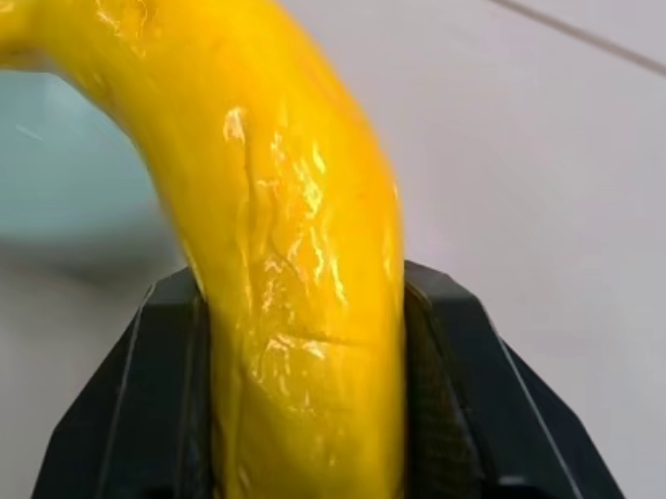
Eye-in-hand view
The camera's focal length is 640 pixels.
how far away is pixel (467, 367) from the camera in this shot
I'd say 0.066 m.
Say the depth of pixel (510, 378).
0.066 m, roughly.
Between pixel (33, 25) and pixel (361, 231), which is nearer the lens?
It looks like pixel (361, 231) is nearer.
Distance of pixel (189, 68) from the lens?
It's 0.079 m away.
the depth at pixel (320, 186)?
About 0.075 m.
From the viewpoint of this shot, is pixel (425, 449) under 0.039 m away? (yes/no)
no
